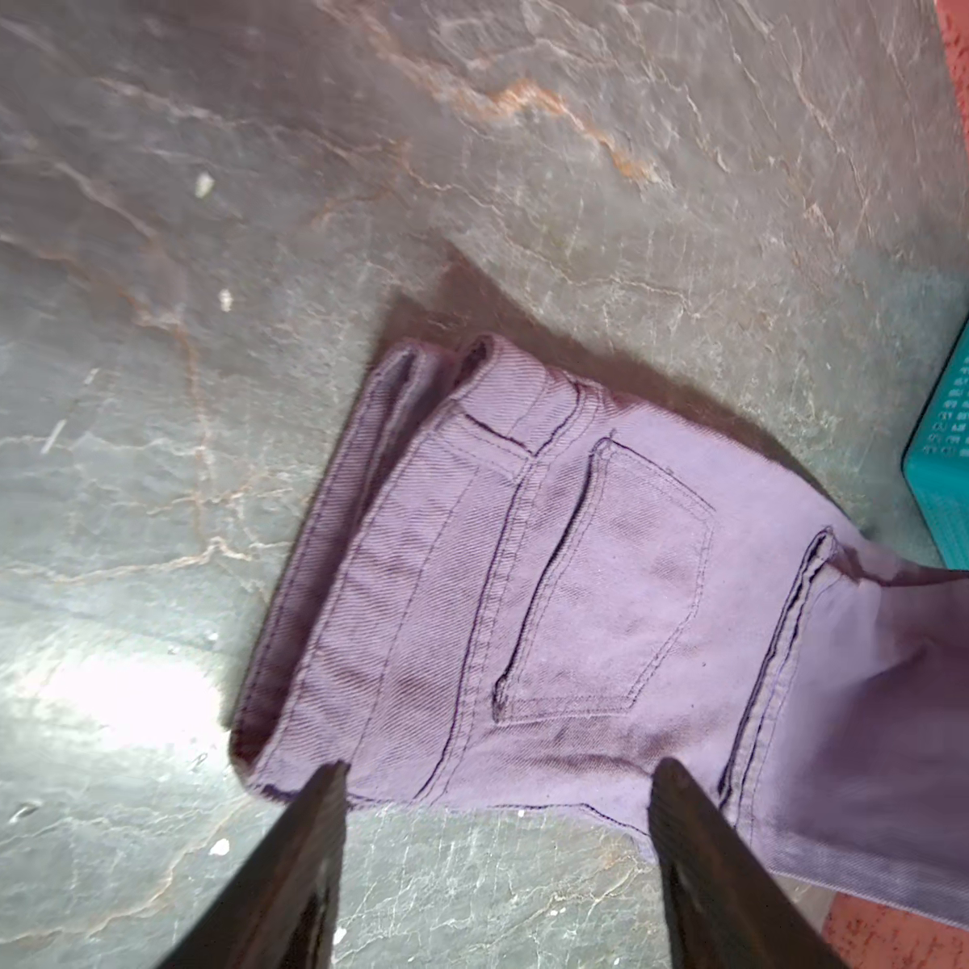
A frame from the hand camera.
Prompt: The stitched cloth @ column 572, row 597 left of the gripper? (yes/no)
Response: no

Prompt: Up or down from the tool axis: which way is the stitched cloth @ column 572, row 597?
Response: Go down.

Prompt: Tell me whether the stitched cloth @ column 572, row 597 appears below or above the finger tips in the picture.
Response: The stitched cloth @ column 572, row 597 appears above the finger tips in the picture.

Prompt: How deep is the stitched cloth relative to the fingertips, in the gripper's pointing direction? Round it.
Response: Around 14 centimeters forward.

